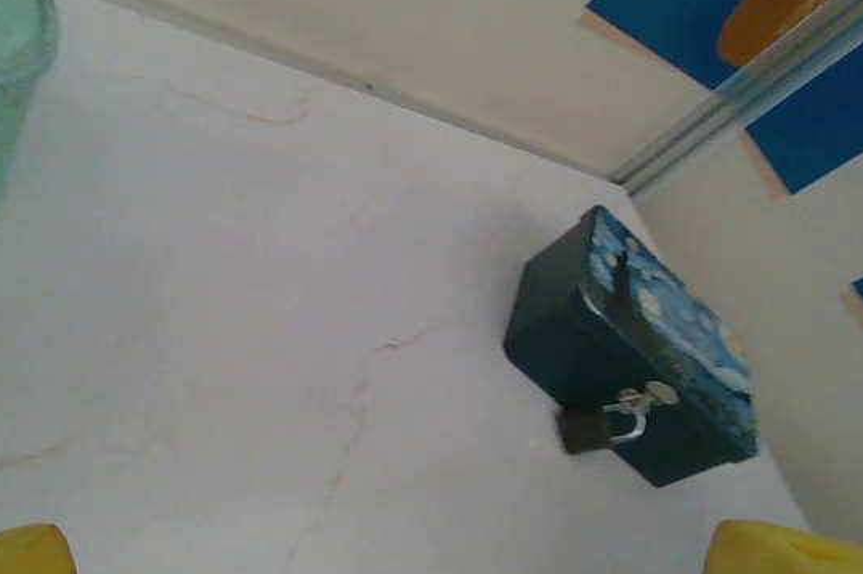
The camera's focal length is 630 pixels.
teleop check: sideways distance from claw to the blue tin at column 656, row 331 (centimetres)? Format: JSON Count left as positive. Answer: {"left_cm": -18.2}
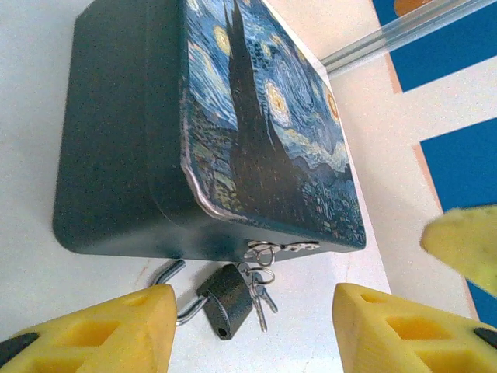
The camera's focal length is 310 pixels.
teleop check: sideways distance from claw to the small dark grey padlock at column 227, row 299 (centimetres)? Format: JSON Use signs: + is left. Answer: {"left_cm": 1.4}
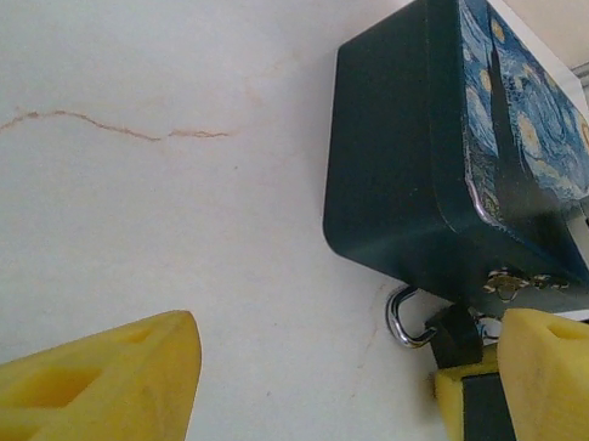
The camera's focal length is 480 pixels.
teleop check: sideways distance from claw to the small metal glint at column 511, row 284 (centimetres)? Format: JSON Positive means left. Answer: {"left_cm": -7.7}
